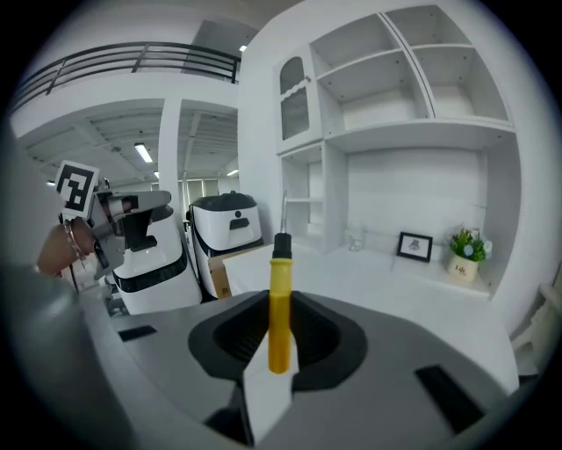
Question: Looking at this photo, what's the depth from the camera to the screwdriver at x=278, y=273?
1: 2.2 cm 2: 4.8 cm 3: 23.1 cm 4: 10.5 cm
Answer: 4

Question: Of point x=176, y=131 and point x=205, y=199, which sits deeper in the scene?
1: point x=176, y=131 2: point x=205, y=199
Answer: 1

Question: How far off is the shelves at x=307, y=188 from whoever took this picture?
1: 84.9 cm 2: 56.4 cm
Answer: 1

